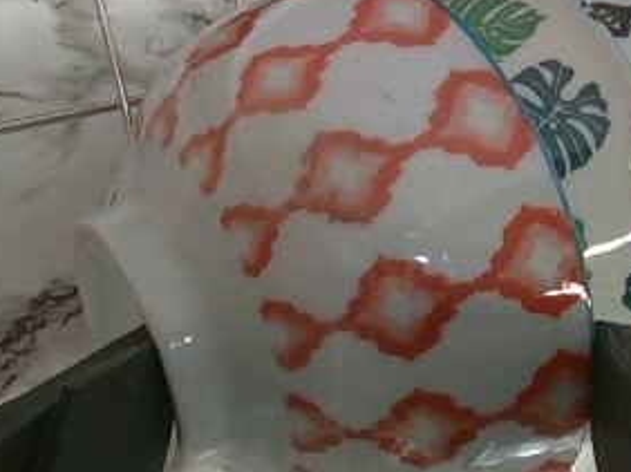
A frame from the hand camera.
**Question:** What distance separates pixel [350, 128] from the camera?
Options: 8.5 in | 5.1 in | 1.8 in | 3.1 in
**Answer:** 5.1 in

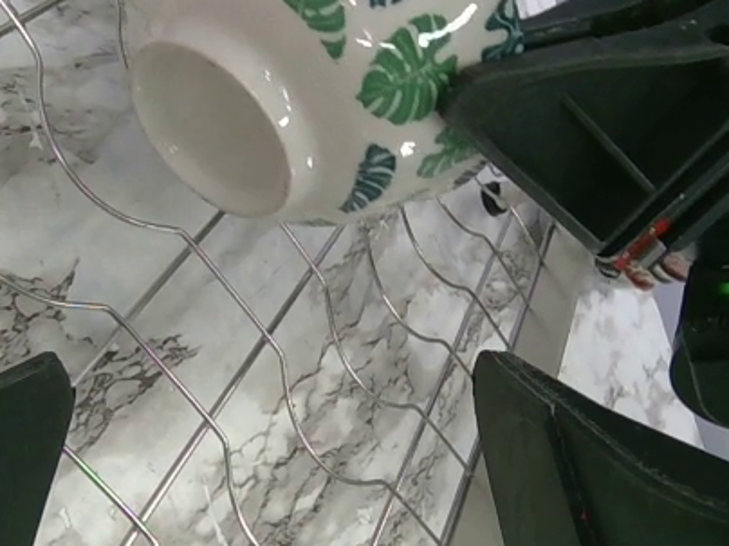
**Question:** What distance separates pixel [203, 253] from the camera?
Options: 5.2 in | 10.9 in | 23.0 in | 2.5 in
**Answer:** 10.9 in

